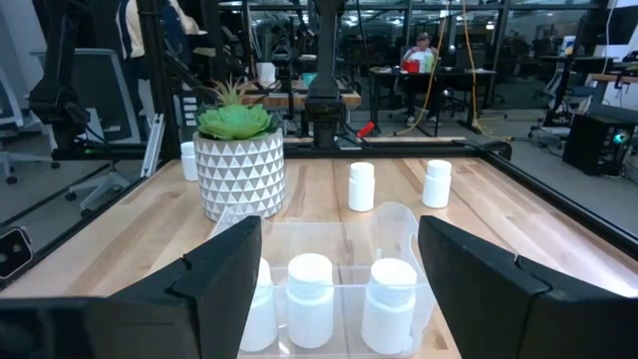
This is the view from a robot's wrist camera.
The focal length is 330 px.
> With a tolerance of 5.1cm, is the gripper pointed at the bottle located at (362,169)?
No
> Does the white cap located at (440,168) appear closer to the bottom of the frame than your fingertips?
No
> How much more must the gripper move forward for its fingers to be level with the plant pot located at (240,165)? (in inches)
Approximately 12.7in
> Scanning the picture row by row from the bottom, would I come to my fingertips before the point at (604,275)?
No
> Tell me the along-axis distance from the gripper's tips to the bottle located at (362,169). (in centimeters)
Approximately 37.9cm
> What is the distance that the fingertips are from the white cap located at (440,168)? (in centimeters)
Approximately 43.4cm
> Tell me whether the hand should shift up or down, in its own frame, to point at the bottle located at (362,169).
Down
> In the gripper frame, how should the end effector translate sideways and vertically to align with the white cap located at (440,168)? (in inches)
Right 7.0in / down 4.1in
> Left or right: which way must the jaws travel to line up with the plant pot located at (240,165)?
Left
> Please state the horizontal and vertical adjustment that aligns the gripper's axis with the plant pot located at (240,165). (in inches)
Left 4.5in / down 3.1in
